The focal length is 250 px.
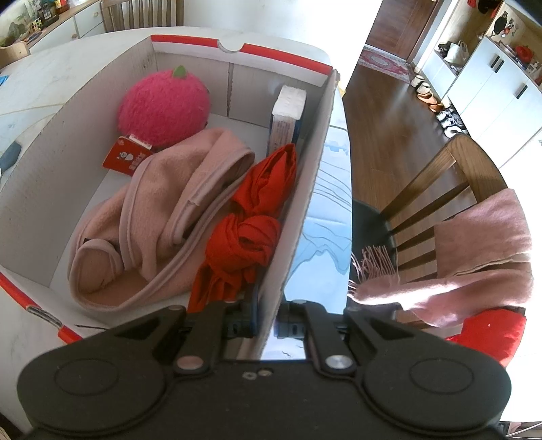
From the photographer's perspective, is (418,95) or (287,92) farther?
(418,95)

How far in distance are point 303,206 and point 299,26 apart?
123.8 cm

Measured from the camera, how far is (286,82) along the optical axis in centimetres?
22.9

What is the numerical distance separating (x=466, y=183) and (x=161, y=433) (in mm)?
596

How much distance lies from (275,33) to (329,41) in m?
0.263

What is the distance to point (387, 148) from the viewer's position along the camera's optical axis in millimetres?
1451

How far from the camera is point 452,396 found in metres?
0.037

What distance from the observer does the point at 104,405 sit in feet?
0.118

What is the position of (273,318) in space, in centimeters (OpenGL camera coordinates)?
(0.2, -3.5, -9.7)

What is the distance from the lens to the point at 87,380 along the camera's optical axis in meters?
0.042

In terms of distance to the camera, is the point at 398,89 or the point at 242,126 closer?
the point at 242,126

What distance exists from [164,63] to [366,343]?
0.326m

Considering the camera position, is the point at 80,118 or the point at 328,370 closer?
the point at 328,370

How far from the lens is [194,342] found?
67mm

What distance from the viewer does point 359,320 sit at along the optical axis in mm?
80

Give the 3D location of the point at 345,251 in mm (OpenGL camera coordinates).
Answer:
(79, -21, -249)

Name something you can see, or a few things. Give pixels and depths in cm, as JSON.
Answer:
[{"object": "pink garment", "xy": [159, 216], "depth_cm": 17.7}, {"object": "white packet", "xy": [288, 114], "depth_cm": 20.5}, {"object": "pink plush ball", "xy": [162, 105], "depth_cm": 19.0}, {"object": "pink scarf", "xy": [474, 267], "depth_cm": 33.4}, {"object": "red cloth", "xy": [250, 230], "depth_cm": 18.1}]

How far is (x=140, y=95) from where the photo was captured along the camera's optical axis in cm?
18.3
